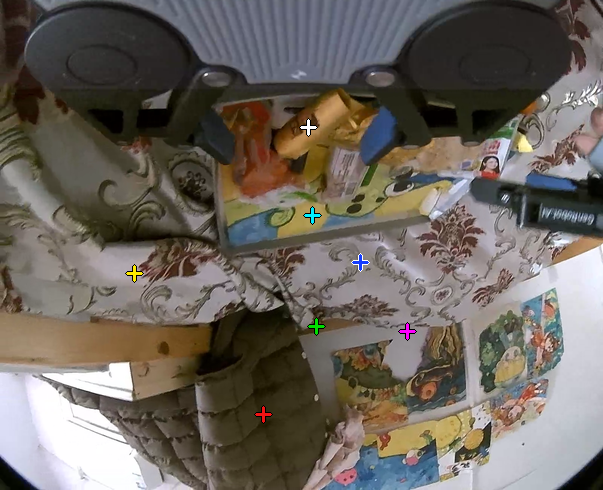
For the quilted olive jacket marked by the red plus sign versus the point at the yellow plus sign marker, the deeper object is the quilted olive jacket marked by the red plus sign.
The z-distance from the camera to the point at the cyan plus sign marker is 0.384m.
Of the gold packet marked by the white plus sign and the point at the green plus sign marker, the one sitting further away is the point at the green plus sign marker.
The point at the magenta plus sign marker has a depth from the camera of 0.972m.
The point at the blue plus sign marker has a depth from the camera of 0.532m.
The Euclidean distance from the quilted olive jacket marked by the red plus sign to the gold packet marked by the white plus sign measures 0.654m.
